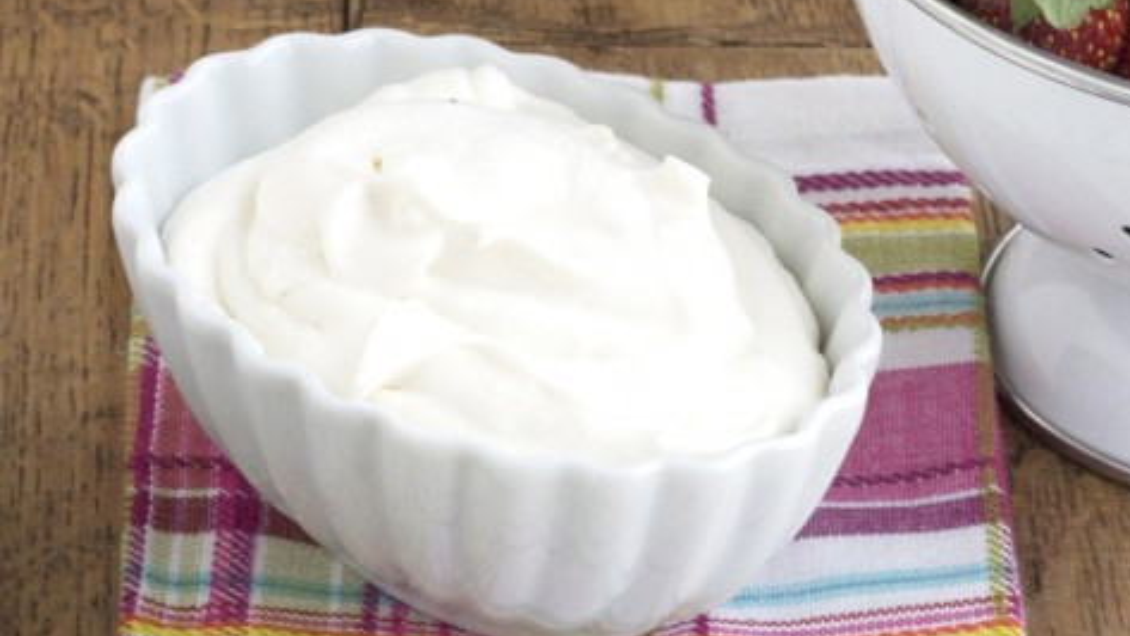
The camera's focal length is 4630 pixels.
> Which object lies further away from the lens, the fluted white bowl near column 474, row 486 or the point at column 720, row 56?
The point at column 720, row 56.
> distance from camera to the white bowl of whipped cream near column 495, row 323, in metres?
Around 0.804 metres.
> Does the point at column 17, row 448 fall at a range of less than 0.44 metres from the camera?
Nope.
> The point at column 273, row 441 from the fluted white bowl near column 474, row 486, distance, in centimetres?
That's roughly 3.9 centimetres.
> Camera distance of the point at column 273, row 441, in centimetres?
80.1 centimetres from the camera.
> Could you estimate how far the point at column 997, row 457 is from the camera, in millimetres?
About 883 millimetres from the camera.
